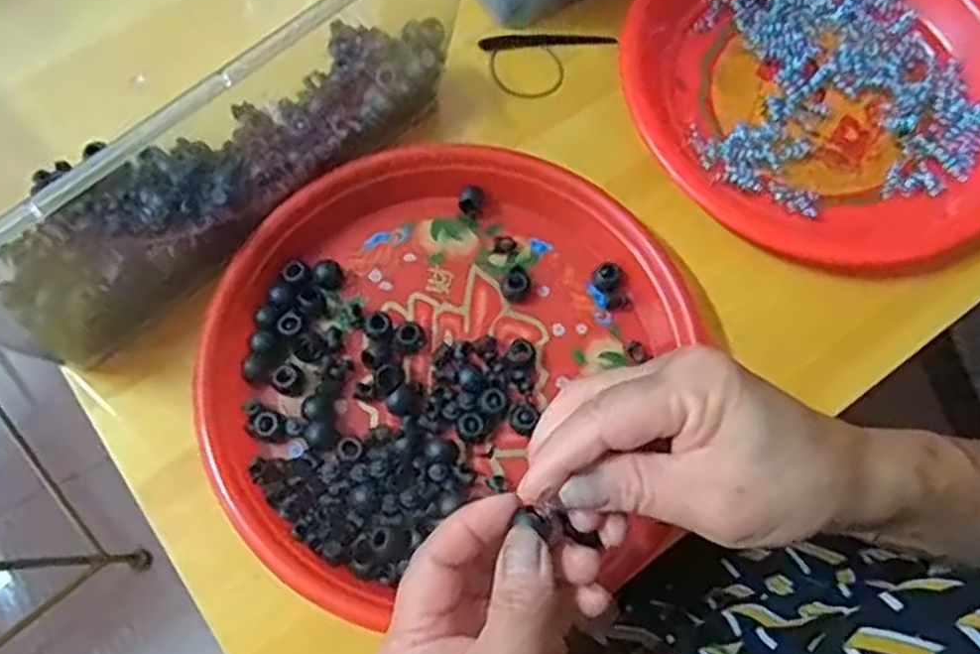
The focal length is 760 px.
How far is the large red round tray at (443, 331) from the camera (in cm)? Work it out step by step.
Edge pixels: (236, 532), (614, 199)
Real size: about 25.0 cm
Size in pixels = sqrt((614 - 236)^2 + (532 - 199)^2) = 504 px
Depth = focal length * real size / size in pixels = 760 * 25.0 / 504 = 37.7 cm
